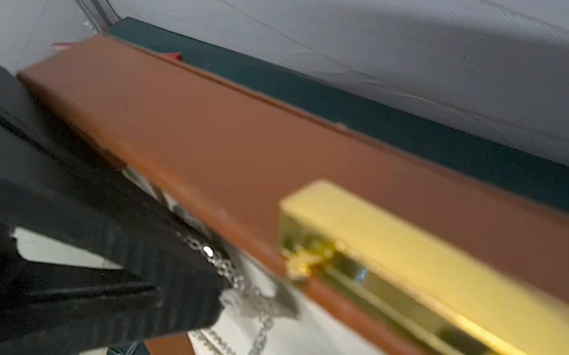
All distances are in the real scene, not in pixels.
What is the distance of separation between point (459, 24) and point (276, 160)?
0.285m

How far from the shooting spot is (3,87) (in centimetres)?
9.6

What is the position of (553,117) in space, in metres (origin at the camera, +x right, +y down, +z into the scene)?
(0.167, -0.035, 0.335)

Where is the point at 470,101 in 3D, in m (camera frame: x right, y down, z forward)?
(0.127, -0.049, 0.361)

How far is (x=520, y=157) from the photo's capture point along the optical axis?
1.115 ft

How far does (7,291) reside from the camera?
0.313 feet

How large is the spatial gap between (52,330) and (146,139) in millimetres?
46

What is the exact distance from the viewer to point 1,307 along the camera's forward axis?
94 millimetres

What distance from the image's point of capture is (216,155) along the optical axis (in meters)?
0.074

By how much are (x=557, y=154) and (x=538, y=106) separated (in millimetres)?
36

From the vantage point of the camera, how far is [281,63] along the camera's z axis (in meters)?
0.462

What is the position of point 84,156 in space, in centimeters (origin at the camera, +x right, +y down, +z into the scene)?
(-4.1, -0.4, 9.2)

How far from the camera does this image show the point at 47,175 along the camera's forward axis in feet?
0.267

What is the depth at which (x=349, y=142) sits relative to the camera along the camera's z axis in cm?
7.2

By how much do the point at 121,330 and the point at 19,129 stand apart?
0.148 ft

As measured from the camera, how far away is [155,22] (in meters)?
0.577
